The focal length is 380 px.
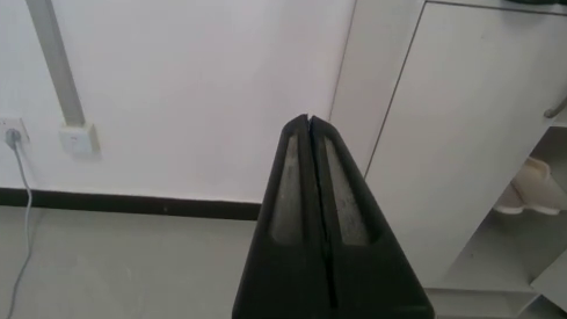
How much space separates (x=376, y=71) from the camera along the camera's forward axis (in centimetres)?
56.9

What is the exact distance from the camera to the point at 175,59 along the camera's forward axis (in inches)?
30.52

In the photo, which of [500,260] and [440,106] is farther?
[500,260]

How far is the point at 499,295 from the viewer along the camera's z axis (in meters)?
1.04

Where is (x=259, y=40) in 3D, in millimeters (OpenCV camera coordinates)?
(-50, -242, 755)

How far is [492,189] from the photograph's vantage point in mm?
655

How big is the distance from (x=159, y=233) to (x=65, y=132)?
1.167 ft

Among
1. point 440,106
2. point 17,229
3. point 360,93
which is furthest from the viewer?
point 17,229

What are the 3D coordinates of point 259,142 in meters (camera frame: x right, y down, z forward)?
(-0.060, -0.043, 0.921)

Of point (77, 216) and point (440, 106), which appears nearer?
point (440, 106)

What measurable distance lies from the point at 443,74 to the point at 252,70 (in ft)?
1.37

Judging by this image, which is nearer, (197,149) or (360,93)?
(360,93)

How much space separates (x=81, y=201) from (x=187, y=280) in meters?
0.36

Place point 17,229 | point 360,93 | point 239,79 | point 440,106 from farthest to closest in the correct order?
1. point 17,229
2. point 239,79
3. point 360,93
4. point 440,106

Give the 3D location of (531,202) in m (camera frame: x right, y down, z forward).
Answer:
(0.518, 0.089, 0.793)

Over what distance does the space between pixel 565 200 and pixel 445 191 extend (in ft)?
1.15

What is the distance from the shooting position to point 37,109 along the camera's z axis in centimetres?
83.6

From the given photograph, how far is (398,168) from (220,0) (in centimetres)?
44.9

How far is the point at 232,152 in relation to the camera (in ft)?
3.09

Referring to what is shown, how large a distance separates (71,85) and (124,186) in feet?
1.01

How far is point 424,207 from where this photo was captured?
0.68 m

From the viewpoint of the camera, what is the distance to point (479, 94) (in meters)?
0.52

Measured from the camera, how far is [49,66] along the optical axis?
0.75 metres
